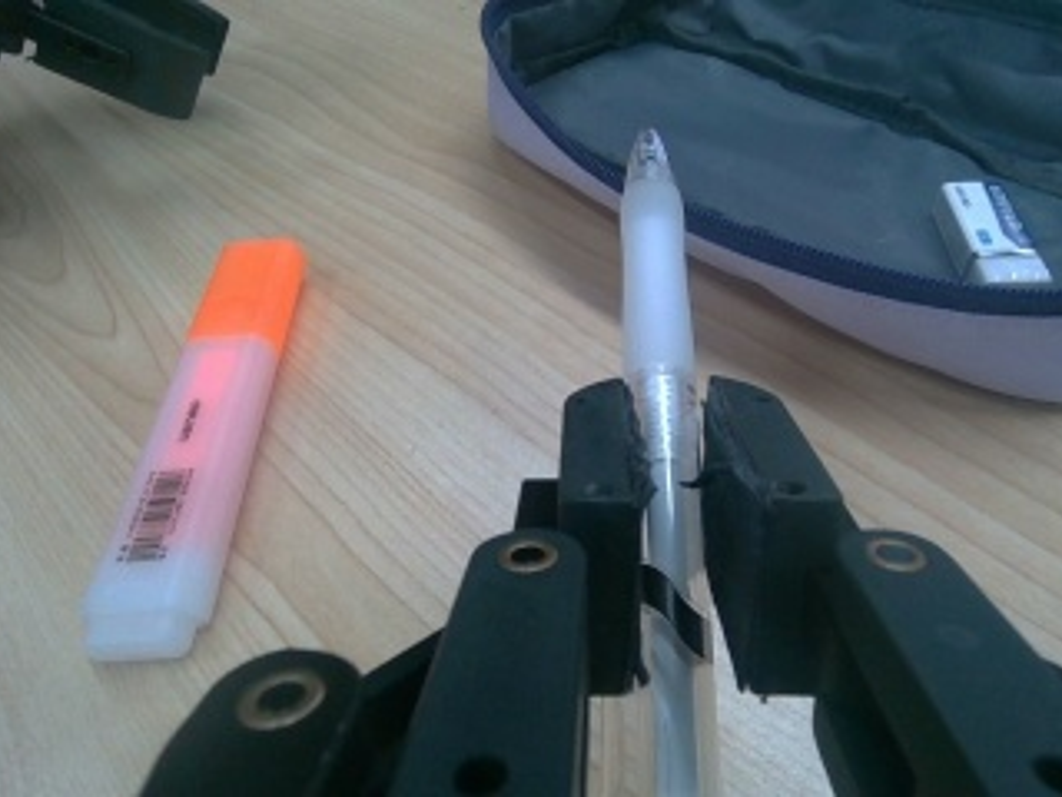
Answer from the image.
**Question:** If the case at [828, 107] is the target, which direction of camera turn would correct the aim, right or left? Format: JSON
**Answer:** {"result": "right"}

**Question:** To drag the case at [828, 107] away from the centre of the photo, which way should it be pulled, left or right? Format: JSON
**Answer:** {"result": "right"}

